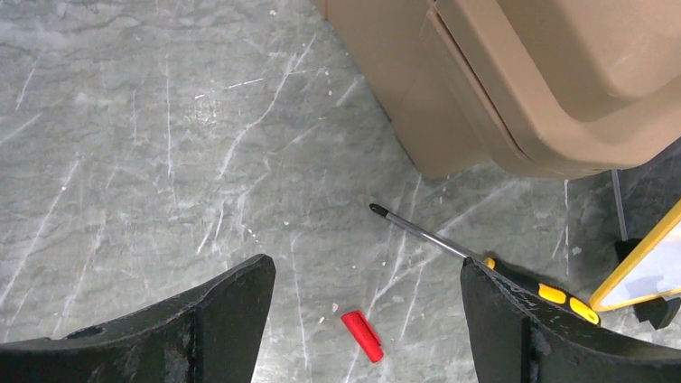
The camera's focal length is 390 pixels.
Operator: left or right of the gripper, the screwdriver at column 556, row 293?
Robot: right
Operator: Is the red marker cap at column 355, row 321 leftward or rightward of the gripper?
Robot: left
